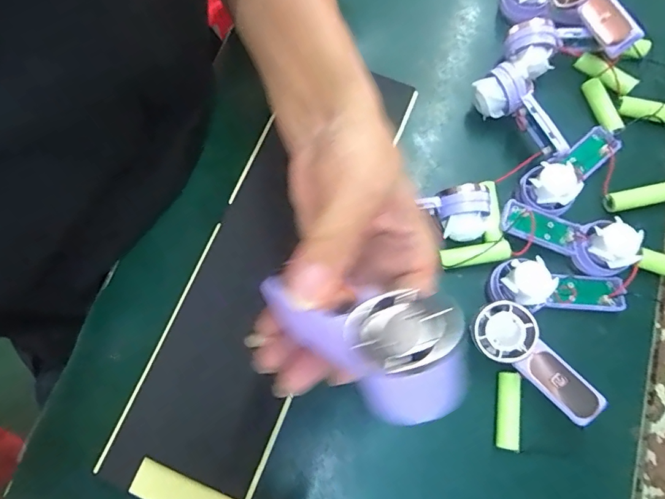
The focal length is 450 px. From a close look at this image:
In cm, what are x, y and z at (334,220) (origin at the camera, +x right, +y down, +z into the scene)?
(0.0, -1.3, 20.2)

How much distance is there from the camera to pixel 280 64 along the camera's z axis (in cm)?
29.6

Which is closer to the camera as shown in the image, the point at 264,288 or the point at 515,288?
the point at 264,288

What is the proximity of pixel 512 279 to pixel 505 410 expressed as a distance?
8.9 centimetres

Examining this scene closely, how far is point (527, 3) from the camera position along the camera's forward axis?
1.376 feet

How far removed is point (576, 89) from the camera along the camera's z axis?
1.361 feet

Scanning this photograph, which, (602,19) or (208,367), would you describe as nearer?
(208,367)

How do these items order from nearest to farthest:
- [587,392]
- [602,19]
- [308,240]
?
[308,240] < [587,392] < [602,19]

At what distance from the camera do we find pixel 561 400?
0.293 meters

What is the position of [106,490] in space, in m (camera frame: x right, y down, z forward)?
(-0.153, 0.163, 0.291)

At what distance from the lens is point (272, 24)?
12.30 inches

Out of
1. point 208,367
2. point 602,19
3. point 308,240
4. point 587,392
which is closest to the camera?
point 308,240

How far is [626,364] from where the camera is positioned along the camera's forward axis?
324 millimetres

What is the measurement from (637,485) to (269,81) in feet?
1.189

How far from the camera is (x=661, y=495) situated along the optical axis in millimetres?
295

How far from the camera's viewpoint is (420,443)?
30.9 centimetres

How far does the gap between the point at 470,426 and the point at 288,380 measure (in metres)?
0.162

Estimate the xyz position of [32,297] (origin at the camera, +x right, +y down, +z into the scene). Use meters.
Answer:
(-0.218, 0.035, 0.316)

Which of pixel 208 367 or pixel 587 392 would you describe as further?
pixel 208 367

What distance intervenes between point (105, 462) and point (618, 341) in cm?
37.1

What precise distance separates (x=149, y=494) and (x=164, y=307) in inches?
5.01

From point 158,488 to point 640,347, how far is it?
351 mm

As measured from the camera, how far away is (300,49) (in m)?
0.292
